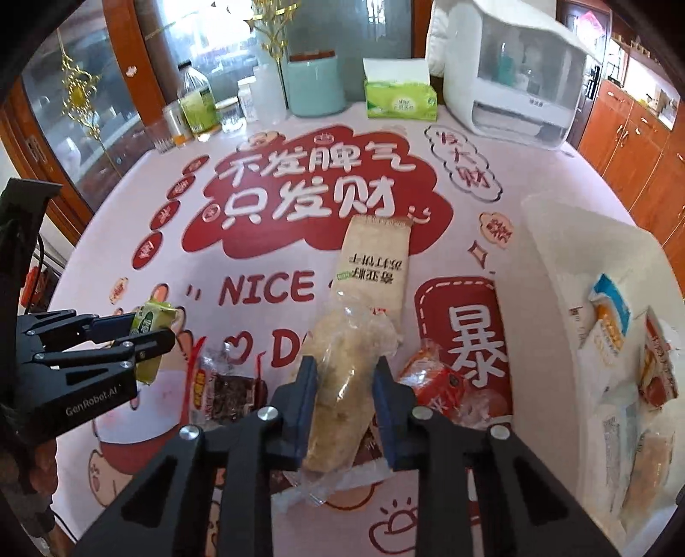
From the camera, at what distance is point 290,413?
3.10 inches

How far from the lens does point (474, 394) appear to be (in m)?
0.17

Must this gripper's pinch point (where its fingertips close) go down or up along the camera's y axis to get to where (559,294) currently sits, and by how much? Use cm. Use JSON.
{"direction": "up", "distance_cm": 3.6}

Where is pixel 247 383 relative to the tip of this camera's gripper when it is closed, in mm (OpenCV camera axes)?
(-65, 23, 32)

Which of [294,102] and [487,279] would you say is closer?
[487,279]

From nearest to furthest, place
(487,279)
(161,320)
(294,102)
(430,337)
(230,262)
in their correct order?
1. (161,320)
2. (430,337)
3. (487,279)
4. (230,262)
5. (294,102)

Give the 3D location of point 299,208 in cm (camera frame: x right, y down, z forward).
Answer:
(-4.9, -9.7, 27.8)

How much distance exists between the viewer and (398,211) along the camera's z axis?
26.4cm

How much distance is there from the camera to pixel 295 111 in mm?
413

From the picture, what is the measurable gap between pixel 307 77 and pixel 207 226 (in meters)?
0.32

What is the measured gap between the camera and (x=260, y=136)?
39.8 centimetres

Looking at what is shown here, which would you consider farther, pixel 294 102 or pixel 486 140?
pixel 294 102

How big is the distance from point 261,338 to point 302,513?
0.14 meters

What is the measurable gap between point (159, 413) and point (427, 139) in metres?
0.49

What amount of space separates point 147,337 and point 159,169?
46.9 cm

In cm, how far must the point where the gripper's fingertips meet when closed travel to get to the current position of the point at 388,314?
7.3

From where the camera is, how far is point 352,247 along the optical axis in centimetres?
22.6

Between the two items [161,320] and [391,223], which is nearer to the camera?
[161,320]

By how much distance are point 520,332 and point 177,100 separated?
691mm

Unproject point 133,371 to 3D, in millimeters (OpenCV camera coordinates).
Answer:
(-110, 40, 101)

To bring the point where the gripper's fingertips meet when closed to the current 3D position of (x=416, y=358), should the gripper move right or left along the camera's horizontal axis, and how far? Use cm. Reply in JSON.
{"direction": "right", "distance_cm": 4.7}

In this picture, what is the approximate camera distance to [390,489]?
140mm

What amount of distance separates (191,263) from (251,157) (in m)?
0.21

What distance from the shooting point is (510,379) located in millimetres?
165

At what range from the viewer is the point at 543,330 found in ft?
0.41

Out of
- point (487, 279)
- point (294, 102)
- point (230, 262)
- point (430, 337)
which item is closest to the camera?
point (430, 337)

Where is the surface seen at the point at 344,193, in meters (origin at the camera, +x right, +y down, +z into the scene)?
(0.001, -0.116, 0.285)
